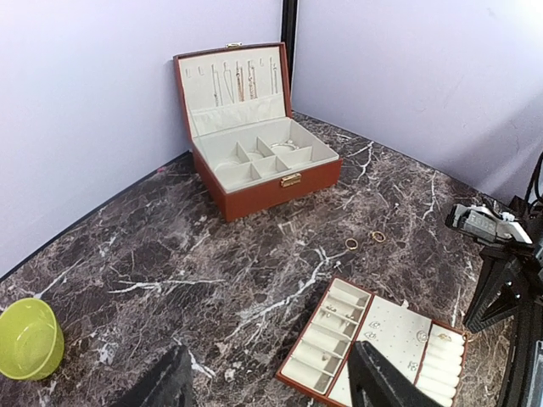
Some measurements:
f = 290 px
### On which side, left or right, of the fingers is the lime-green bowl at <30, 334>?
Left

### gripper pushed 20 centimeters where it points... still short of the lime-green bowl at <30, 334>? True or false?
False

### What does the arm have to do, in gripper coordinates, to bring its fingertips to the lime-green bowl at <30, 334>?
Left by 32.3 centimeters; down by 18.9 centimeters; forward by 12.0 centimeters

